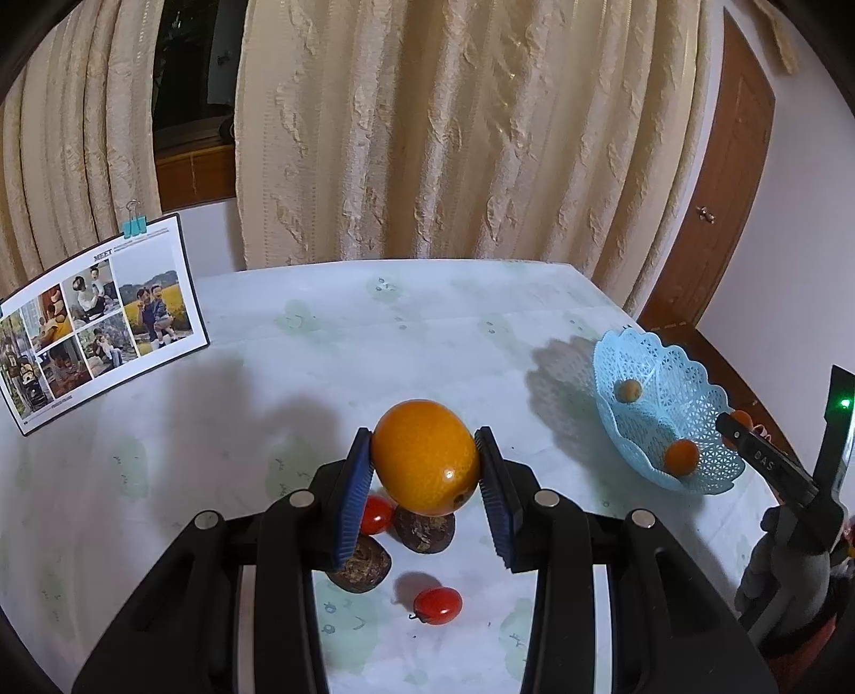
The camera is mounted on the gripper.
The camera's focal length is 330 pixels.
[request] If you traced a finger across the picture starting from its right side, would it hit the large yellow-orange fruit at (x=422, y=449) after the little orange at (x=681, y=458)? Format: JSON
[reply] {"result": "yes"}
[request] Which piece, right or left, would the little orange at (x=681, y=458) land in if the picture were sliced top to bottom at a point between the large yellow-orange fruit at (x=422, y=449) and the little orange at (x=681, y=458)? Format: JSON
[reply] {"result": "right"}
